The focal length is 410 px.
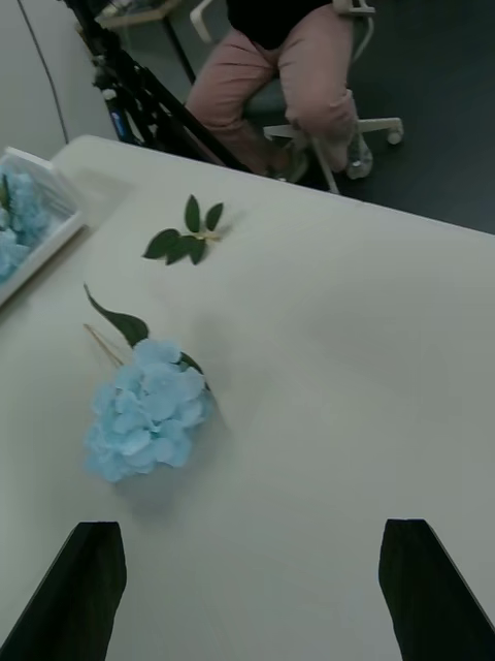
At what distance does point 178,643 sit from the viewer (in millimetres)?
328

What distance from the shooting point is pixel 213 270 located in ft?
1.83

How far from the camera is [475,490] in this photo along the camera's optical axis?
0.30 meters

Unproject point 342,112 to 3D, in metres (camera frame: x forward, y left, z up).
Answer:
(1.231, -0.308, 0.673)

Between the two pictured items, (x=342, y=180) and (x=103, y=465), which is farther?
(x=342, y=180)

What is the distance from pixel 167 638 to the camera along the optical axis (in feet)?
1.09

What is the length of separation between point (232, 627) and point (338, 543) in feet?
0.35

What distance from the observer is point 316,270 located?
1.588ft

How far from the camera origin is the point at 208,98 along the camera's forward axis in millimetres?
1429

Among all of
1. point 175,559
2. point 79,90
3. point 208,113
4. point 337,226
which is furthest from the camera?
point 79,90

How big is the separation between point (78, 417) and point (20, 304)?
324 mm

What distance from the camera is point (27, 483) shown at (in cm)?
48.5

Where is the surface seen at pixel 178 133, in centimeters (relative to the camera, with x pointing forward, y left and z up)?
(115.8, 18.2, 56.8)

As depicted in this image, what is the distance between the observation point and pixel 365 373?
0.39m

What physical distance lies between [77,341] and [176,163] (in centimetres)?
39.1

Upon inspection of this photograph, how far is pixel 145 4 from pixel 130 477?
1923 millimetres

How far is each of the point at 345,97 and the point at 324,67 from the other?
0.350ft

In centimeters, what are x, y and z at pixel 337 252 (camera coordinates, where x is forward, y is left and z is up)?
(48.6, -11.4, 9.5)

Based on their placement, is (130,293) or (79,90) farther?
(79,90)

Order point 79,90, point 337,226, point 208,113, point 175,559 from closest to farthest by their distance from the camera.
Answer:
point 175,559, point 337,226, point 208,113, point 79,90

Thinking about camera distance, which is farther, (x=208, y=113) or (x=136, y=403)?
(x=208, y=113)

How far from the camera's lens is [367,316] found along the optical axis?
0.42 m

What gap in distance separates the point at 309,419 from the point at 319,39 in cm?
127.1
